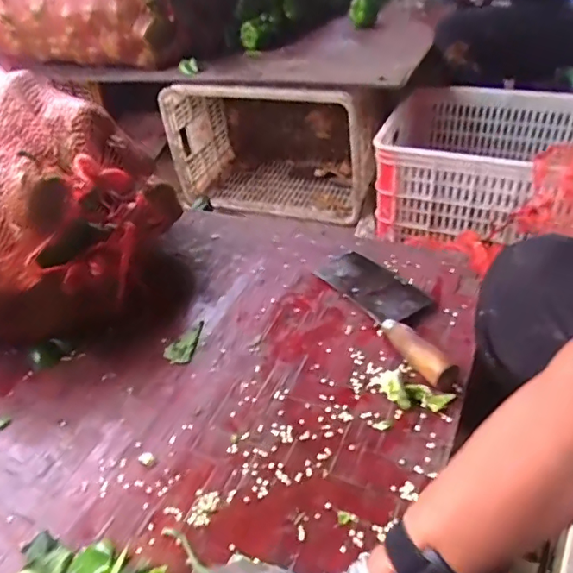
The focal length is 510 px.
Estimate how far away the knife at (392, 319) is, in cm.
60.7
